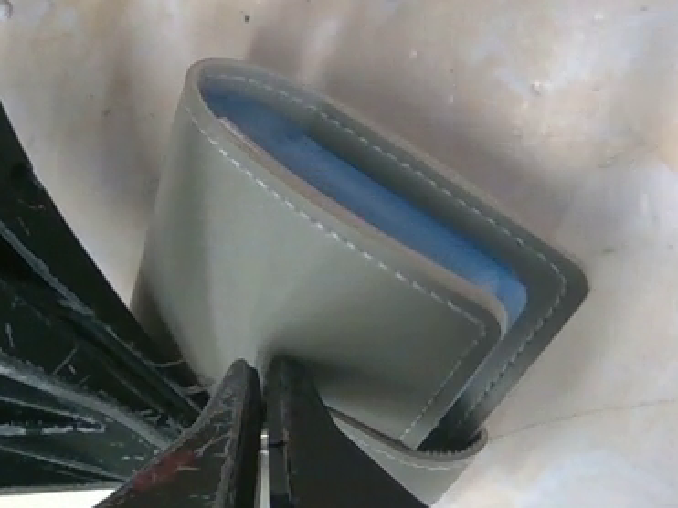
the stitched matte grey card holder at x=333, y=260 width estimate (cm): 4.3
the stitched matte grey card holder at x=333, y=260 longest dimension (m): 0.076
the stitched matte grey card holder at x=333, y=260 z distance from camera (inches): 5.1
